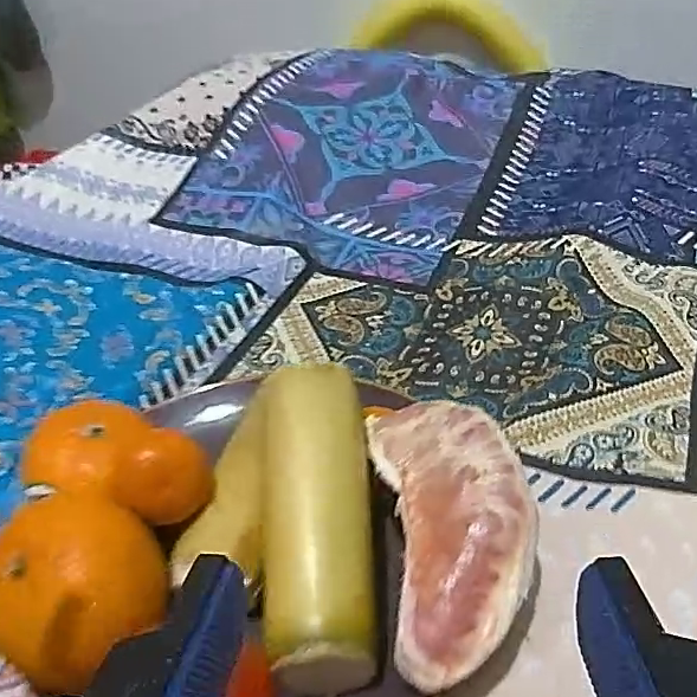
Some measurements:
Prompt: Is the peeled pink citrus segment more than 2 cm wide, edge to edge? Answer yes or no.
Response: yes

